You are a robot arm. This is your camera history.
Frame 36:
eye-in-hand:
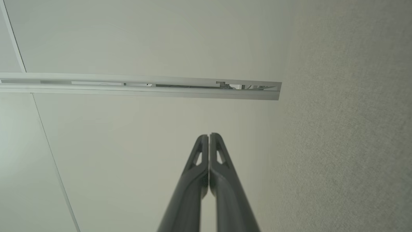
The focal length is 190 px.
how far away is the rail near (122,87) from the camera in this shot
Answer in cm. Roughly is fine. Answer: 73 centimetres
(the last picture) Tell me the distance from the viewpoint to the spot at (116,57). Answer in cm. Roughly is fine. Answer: 69 centimetres
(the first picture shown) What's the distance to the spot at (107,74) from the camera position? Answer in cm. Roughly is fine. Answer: 71 centimetres
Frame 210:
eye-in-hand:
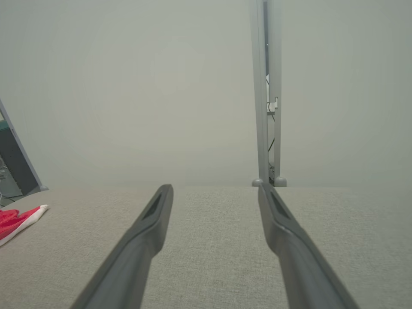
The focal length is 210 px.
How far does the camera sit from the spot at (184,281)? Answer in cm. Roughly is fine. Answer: 22 centimetres
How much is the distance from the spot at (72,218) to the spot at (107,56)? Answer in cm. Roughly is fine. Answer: 50 centimetres
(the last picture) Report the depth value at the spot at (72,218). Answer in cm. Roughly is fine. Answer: 39 centimetres
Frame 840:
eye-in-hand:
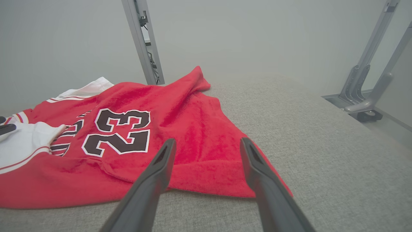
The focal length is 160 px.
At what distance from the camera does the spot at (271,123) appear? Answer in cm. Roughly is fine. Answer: 22 centimetres
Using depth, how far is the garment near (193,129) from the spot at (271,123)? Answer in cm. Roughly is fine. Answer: 11 centimetres
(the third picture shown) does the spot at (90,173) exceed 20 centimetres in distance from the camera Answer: No
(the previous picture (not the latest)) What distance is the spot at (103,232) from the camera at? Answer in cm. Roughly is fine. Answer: 33 centimetres
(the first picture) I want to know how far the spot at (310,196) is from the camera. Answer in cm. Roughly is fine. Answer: 24 centimetres
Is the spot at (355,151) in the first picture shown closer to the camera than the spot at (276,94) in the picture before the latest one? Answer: Yes
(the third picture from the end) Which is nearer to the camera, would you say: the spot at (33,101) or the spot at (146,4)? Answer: The spot at (146,4)
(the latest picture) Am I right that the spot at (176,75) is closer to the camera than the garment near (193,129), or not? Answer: No
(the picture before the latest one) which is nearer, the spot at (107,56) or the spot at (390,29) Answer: The spot at (390,29)
